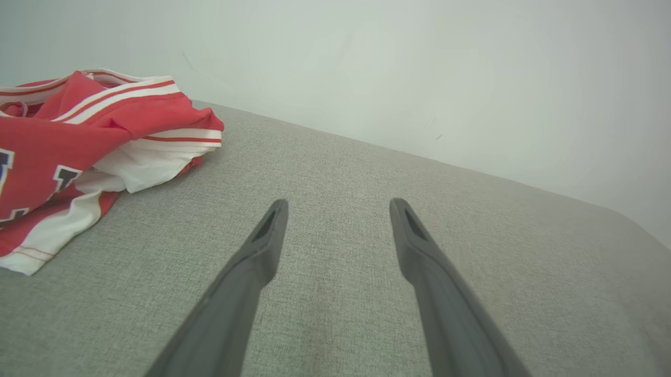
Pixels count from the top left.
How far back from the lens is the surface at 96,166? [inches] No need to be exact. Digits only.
7
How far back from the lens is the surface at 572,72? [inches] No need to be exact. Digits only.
20
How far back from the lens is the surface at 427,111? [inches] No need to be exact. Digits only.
23
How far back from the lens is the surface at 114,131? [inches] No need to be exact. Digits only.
7
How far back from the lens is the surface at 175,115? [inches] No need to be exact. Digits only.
8
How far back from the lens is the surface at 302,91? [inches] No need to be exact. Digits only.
22
